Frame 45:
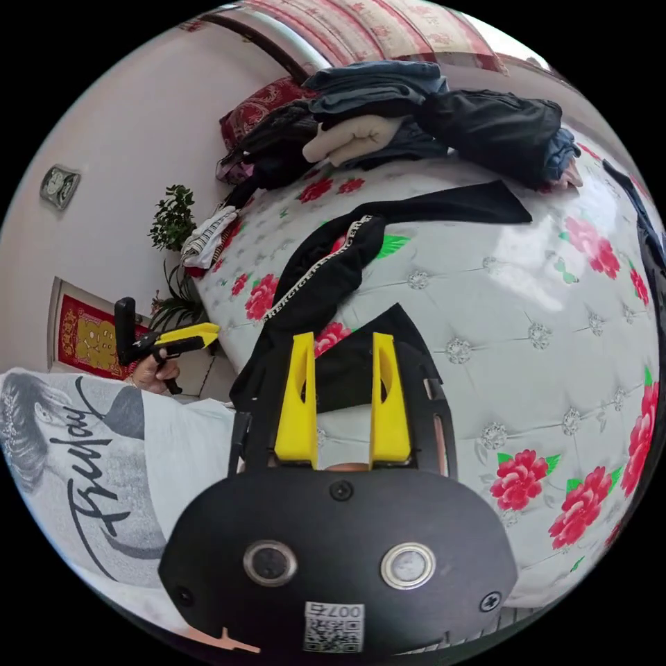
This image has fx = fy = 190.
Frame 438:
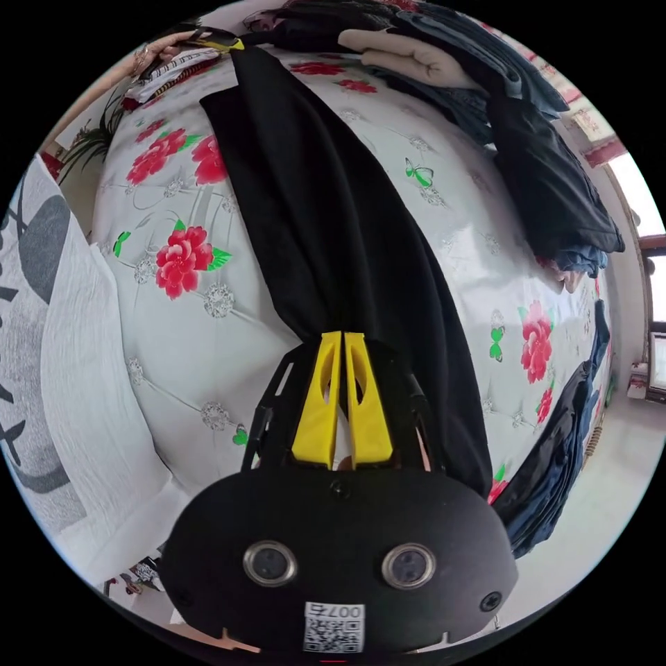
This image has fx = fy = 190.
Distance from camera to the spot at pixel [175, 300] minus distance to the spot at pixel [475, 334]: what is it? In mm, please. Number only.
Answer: -48
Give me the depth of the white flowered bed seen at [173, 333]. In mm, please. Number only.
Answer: 190
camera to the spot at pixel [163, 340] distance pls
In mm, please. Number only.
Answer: 188
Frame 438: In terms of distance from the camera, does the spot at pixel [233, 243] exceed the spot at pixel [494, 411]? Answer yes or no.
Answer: No.
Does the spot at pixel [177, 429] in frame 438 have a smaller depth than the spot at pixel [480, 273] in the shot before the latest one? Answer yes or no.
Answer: Yes.
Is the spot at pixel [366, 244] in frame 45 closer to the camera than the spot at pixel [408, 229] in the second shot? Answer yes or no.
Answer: No.
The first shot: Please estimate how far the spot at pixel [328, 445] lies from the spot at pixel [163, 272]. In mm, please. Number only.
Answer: 1978
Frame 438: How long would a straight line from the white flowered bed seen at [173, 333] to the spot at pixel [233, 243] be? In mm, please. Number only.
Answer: 131
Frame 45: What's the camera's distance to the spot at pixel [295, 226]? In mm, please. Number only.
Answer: 583
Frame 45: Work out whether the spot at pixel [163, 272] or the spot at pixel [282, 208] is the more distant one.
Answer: spot at pixel [163, 272]
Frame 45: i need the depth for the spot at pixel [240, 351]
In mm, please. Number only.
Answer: 495
